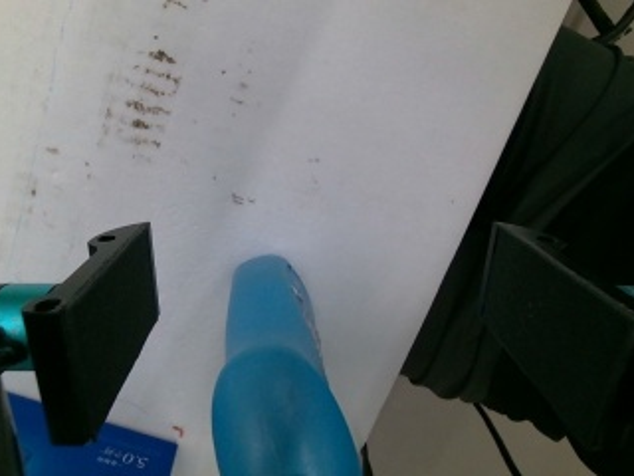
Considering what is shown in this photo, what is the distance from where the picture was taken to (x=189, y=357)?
31.6 cm

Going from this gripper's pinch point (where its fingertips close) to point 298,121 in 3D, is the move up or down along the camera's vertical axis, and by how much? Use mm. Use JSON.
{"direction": "up", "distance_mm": 86}

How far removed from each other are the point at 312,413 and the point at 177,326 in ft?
0.614

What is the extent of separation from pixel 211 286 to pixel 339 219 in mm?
104

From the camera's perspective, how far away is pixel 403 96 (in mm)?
297

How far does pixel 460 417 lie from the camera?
45.33 inches

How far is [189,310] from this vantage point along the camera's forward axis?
1.009 ft

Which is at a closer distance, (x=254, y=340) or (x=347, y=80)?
(x=254, y=340)

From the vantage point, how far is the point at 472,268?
1.494ft

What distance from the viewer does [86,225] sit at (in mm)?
284

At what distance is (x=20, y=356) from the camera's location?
6.9 cm

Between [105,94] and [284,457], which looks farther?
[105,94]

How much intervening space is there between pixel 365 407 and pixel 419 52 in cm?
26.4

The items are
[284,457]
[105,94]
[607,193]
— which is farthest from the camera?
[607,193]

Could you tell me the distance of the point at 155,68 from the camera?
0.270 m

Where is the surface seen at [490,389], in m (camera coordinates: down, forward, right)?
(0.159, 0.466, 0.181)

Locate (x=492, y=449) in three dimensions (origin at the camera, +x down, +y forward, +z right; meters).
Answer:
(0.565, 1.185, 0.466)

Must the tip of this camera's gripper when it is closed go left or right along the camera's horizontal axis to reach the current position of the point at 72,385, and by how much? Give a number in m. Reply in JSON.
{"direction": "left", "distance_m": 0.040}

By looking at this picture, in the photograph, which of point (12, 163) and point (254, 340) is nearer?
point (254, 340)

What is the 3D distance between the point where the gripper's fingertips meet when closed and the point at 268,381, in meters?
0.064

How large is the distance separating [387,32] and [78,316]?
0.277m

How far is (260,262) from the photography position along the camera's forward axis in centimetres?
29.0

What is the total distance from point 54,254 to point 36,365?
10.27 inches

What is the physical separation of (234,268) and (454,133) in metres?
0.181

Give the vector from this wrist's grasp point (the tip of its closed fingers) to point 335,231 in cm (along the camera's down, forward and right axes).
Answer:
(-1.2, 19.6, 1.3)

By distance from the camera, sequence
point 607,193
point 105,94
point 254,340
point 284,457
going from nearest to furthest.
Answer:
point 284,457, point 254,340, point 105,94, point 607,193

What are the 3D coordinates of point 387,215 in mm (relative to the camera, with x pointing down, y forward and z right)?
(-16, 313, 49)
